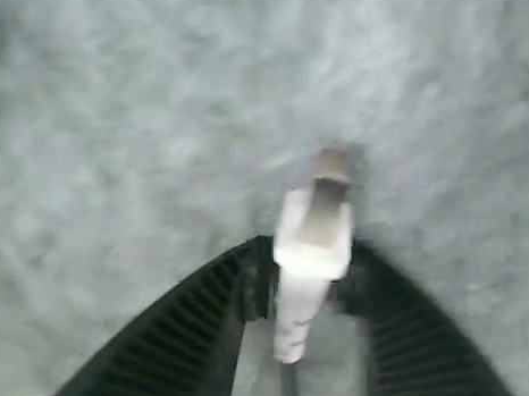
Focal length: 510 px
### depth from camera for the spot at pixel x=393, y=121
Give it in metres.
Maybe 0.104 m.

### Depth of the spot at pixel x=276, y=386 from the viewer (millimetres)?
The spot at pixel x=276, y=386 sits about 134 mm away.

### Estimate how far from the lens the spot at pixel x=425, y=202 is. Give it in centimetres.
It's roughly 11.3 cm from the lens.

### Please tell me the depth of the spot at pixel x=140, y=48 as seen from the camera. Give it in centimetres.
It's roughly 9.6 cm from the lens.

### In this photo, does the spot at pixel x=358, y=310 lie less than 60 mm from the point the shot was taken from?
Nope.

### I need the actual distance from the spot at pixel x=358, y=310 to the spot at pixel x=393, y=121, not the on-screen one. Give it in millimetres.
About 40 mm apart.

